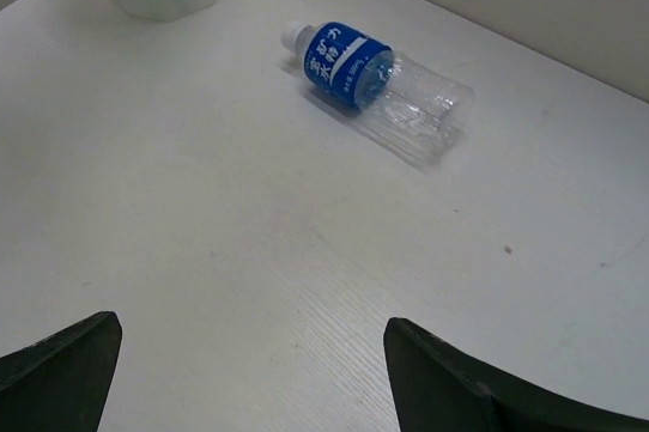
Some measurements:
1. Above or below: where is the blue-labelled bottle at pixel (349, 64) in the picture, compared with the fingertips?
Above
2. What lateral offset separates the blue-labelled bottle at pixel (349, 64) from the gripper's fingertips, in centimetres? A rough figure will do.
Right 8 centimeters
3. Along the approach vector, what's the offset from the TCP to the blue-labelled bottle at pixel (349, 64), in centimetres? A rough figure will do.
35 centimeters
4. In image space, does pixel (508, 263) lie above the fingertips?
Yes
